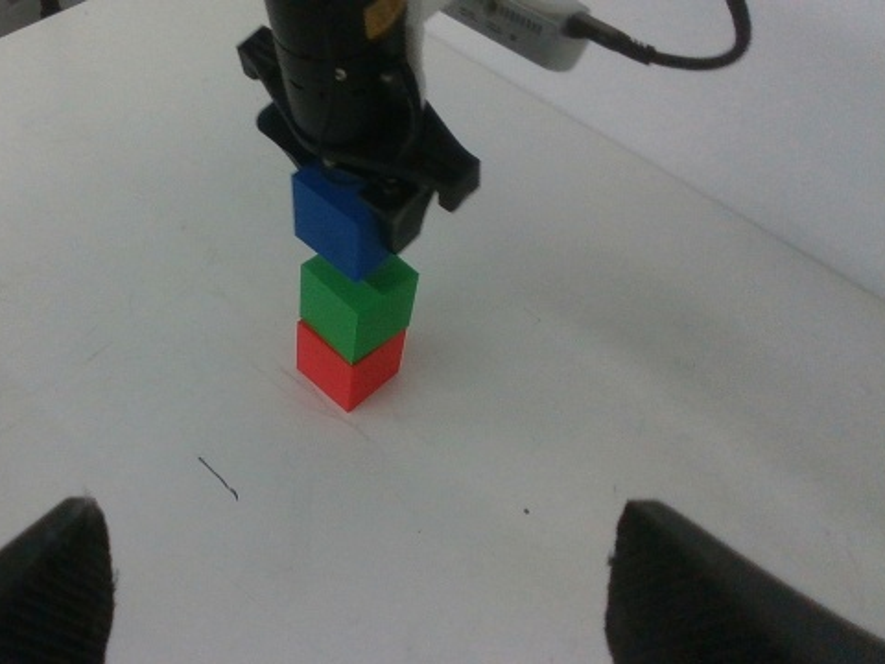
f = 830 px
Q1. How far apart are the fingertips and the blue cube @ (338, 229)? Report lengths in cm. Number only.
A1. 30.7

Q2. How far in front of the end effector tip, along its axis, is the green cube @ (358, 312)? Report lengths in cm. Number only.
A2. 33.6

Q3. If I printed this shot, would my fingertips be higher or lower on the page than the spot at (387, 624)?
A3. Higher

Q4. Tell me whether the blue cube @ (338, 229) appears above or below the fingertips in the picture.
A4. Above

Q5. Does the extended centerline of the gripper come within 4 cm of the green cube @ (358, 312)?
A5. No

